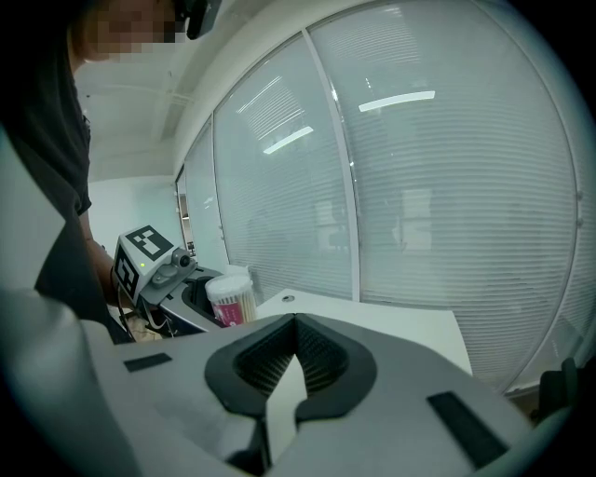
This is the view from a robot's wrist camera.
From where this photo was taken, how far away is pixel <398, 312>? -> Maybe 41.7 cm.
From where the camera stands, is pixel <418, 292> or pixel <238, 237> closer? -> Pretty sure it's pixel <418, 292>.
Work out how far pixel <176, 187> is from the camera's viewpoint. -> 209.3 cm, roughly.
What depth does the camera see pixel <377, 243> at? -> I'd say 48.9 cm.
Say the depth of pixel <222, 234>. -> Roughly 109.6 cm from the viewpoint.
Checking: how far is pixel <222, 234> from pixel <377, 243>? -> 112.1 cm
